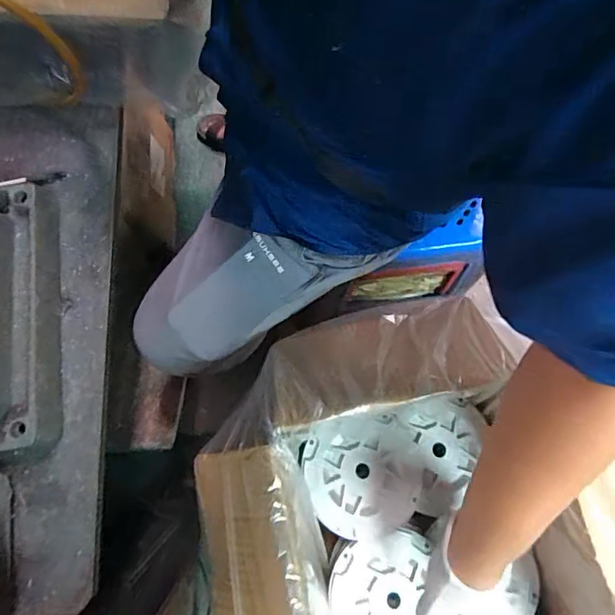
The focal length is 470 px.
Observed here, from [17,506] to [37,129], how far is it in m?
0.465

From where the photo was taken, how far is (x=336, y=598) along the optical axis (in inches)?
22.09

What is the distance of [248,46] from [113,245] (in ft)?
1.167

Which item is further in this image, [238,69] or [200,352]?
[200,352]

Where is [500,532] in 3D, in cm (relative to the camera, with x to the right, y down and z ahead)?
(15.0, 17.1, 39.6)

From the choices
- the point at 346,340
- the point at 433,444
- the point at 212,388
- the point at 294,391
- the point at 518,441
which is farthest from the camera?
the point at 212,388

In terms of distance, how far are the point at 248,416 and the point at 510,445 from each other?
250 millimetres

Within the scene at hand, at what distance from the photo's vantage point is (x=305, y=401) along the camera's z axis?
469mm

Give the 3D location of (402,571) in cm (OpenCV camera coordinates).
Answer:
(10.5, 28.5, 56.6)

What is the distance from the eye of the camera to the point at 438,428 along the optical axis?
1.959 ft

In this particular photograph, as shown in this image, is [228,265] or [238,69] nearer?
[238,69]

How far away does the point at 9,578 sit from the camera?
1.774ft

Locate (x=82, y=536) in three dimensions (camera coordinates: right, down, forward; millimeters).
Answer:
(-246, 244, 551)

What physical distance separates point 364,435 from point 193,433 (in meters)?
0.636

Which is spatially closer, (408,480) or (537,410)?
(537,410)

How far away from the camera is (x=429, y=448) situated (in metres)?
0.592

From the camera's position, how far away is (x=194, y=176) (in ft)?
4.358

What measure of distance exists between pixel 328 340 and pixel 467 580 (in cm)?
24.2

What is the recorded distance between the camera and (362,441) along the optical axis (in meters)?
0.580

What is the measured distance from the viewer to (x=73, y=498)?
0.554 m

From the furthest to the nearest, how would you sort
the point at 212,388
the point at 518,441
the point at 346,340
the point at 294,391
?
the point at 212,388, the point at 346,340, the point at 294,391, the point at 518,441

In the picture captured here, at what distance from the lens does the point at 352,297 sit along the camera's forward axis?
0.849 m

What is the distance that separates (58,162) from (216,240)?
10.42 inches
